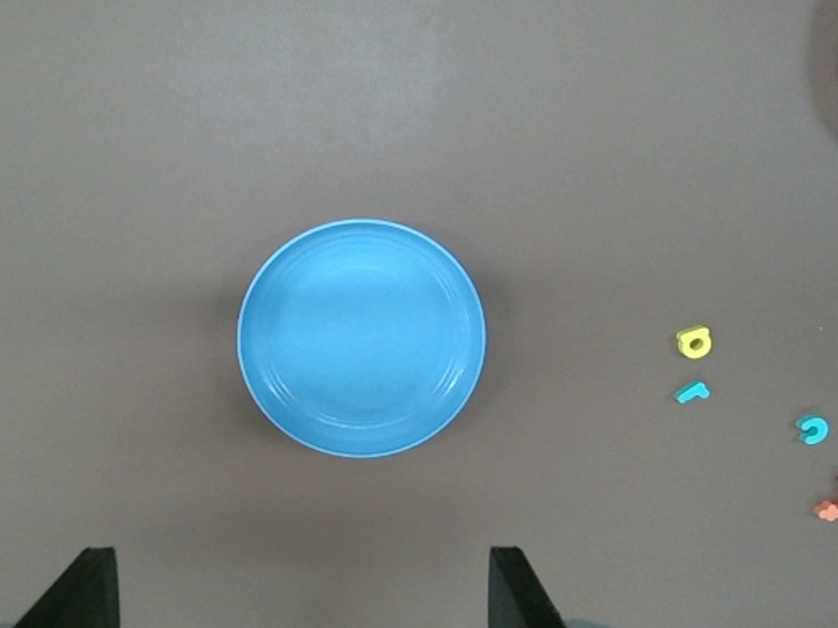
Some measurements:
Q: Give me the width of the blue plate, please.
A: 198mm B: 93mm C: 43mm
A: A
